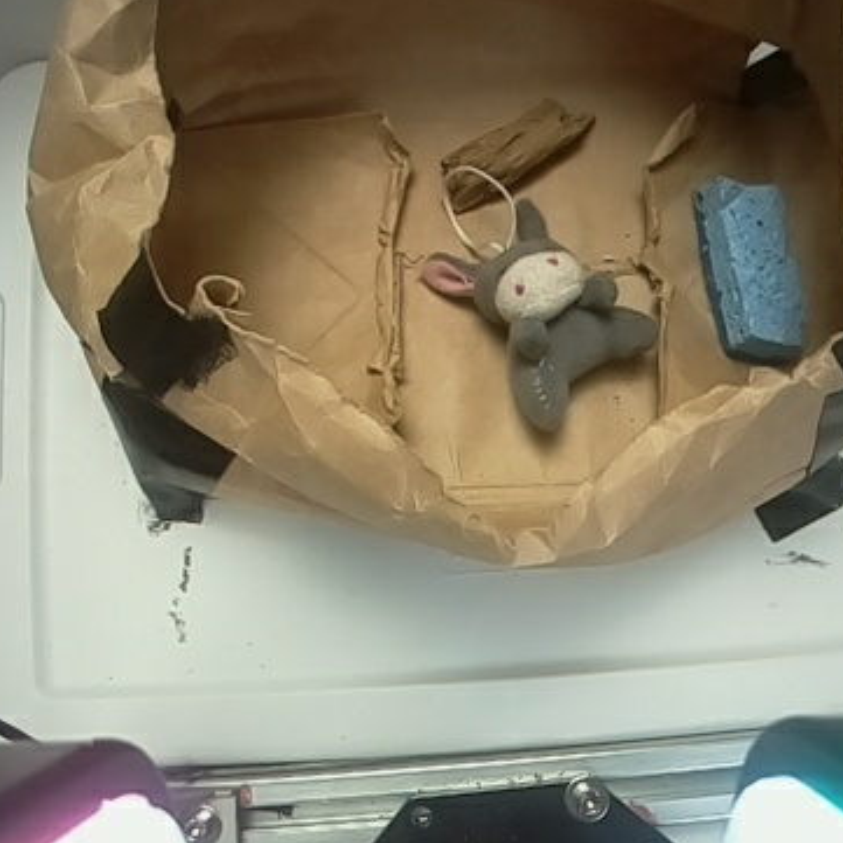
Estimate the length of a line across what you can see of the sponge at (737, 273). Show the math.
True size ≈ 3.2 cm
Opposite edges: (705, 280), (797, 263)
Apparent size = √((797 − 705)² + (280 − 263)²) = 94 px
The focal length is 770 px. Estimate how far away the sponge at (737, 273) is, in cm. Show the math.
Distance from the camera = focal length × true size / apparent size = 770 × 3.2 / 94 = 26.2 cm
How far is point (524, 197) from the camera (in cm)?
28.1
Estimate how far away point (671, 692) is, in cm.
27.0
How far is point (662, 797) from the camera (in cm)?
26.7
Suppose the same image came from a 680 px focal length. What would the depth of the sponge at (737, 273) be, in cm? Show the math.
Distance from the camera = focal length × true size / apparent size = 680 × 3.2 / 94 = 23.1 cm
